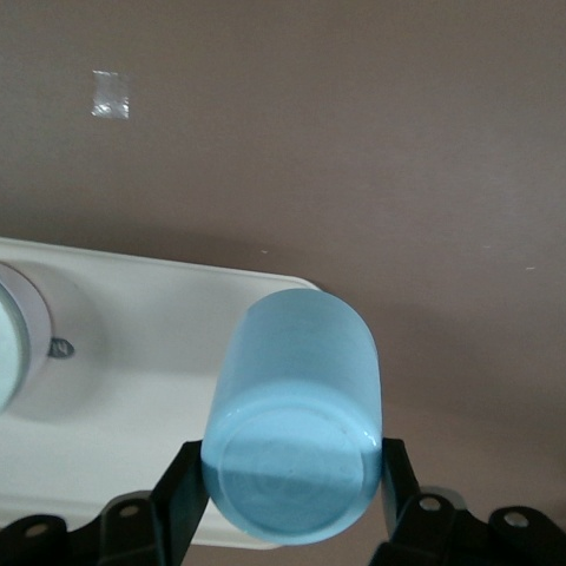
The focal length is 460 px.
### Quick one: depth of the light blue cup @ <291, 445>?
around 14.0 cm

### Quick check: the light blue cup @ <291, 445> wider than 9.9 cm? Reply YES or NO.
NO

